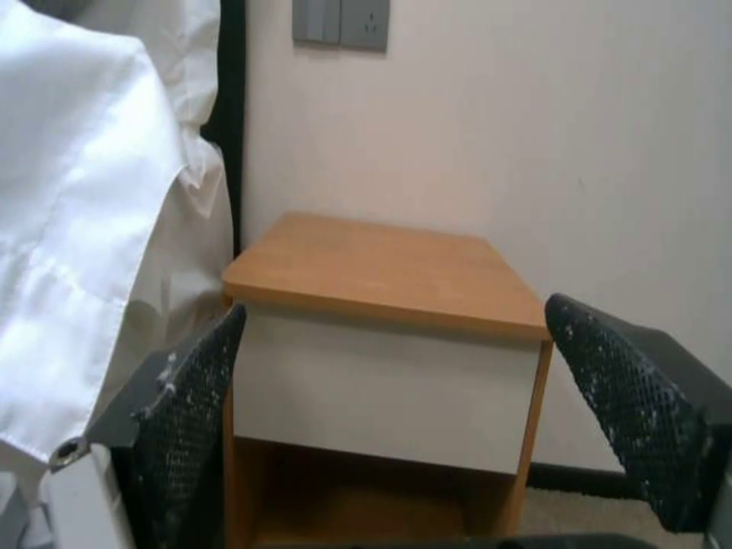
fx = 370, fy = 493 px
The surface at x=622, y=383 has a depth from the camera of 9 cm.
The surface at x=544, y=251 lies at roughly 75 cm from the camera.
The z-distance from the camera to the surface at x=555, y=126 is 69 cm.
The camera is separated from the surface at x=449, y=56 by 67 cm.
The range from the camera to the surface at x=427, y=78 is 68 cm.
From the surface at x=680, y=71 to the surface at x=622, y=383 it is 81 cm.
